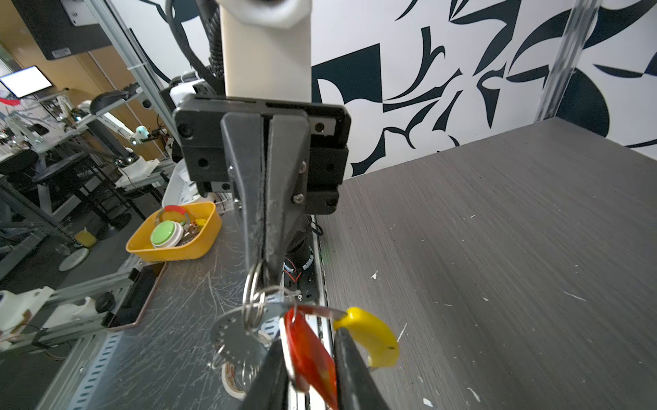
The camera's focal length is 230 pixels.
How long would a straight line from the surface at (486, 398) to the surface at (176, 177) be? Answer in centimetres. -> Roughly 92.6 centimetres
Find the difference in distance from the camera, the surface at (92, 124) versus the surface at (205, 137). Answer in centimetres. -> Roughly 80.4 centimetres
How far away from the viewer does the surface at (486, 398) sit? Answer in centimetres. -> Roughly 29.5 centimetres
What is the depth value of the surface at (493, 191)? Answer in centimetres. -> Roughly 52.1 centimetres
